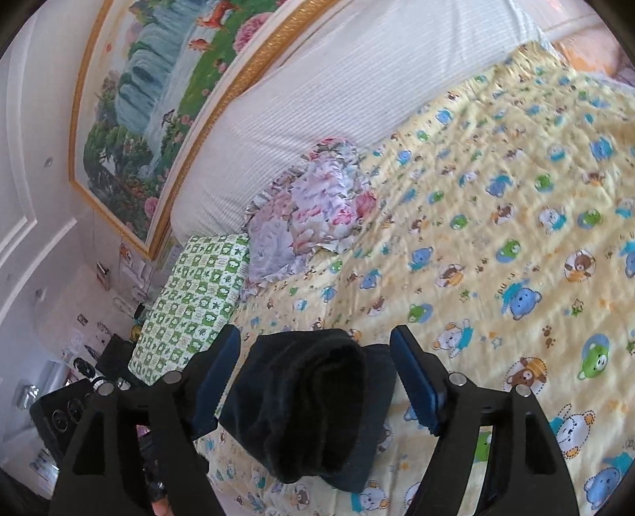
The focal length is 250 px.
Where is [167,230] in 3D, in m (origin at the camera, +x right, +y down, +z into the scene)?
(-0.899, -0.170, 1.301)

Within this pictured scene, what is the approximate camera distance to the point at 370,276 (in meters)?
0.331

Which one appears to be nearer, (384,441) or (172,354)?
(384,441)

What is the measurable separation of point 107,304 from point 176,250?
2015 mm

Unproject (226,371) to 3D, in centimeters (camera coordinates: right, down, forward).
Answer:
(-3.7, 4.5, 8.9)

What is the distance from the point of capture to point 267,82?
54.7 centimetres

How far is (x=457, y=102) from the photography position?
1.293 feet

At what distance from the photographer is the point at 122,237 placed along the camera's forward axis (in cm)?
146.7

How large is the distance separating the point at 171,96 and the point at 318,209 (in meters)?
0.847

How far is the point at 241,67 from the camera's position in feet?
2.079

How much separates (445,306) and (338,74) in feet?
1.842

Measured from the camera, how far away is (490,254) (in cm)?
19.4

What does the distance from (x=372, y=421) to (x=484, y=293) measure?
13.6 cm

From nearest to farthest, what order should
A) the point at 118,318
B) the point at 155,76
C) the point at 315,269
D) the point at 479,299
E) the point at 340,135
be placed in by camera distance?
the point at 479,299 < the point at 315,269 < the point at 340,135 < the point at 155,76 < the point at 118,318

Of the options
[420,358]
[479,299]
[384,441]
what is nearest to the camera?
[420,358]

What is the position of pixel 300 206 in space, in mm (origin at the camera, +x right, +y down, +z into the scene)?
(-38, -117, 560)

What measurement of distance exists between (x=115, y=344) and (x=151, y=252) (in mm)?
1697

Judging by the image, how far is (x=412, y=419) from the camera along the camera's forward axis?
5.91 inches

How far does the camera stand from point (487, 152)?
26.8cm

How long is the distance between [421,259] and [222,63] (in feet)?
2.929

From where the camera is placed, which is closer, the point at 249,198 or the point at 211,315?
the point at 211,315

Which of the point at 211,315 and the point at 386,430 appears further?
the point at 211,315

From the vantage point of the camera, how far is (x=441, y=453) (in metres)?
0.042
